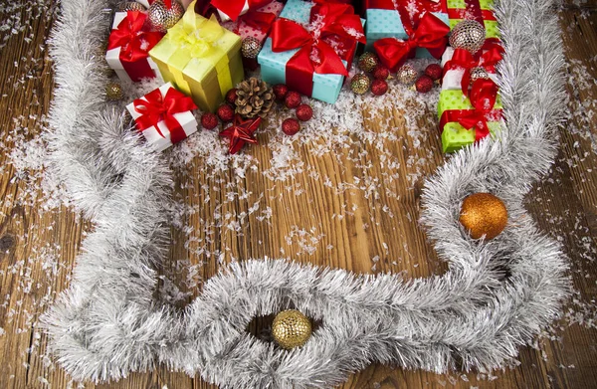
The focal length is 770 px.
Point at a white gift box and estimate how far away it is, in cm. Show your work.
Position in the image: (166, 137)
Edge pixels: (132, 117), (196, 127)
Size in pixels = sqrt((196 - 132)^2 + (127 - 117)^2) = 65 px
Physical size: about 8.3 cm
Distance from the camera = focal length * physical size / size in pixels = 770 * 8.3 / 65 = 98.3 cm
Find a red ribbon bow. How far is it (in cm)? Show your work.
Position in the image: (417, 39)
Edge pixels: (379, 57), (449, 27)
Size in pixels = sqrt((449 - 379)^2 + (57 - 27)^2) = 76 px
Physical size: about 10.2 cm
Distance from the camera = focal length * physical size / size in pixels = 770 * 10.2 / 76 = 103.3 cm
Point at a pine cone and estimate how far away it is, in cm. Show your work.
Position in the image: (254, 98)
Edge pixels: (247, 117), (260, 80)
Size in pixels = sqrt((260 - 247)^2 + (117 - 80)^2) = 39 px
Physical size: about 5.2 cm
Distance from the camera = focal length * physical size / size in pixels = 770 * 5.2 / 39 = 102.7 cm
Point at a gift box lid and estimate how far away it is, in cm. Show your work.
Position in the image: (197, 46)
Edge pixels: (151, 49), (240, 43)
Size in pixels = sqrt((240 - 151)^2 + (49 - 43)^2) = 89 px
Physical size: about 11.2 cm
Distance from the camera = focal length * physical size / size in pixels = 770 * 11.2 / 89 = 96.9 cm
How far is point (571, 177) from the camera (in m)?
1.01
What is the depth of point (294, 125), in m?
1.01
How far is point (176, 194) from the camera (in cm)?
99.4
